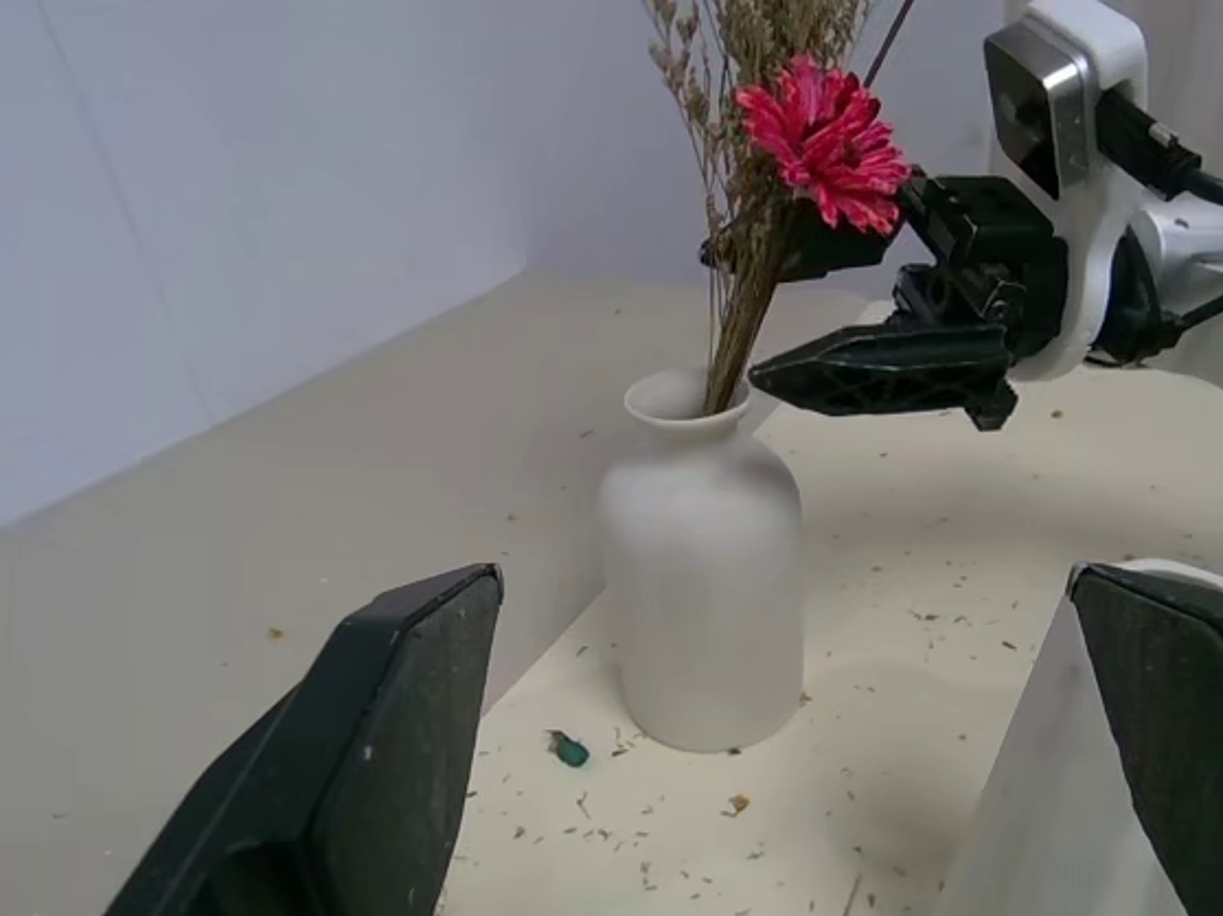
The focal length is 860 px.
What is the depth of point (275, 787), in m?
0.06
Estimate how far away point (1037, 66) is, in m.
0.24
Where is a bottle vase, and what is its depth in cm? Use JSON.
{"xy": [702, 557], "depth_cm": 29.6}
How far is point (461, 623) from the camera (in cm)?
8.9
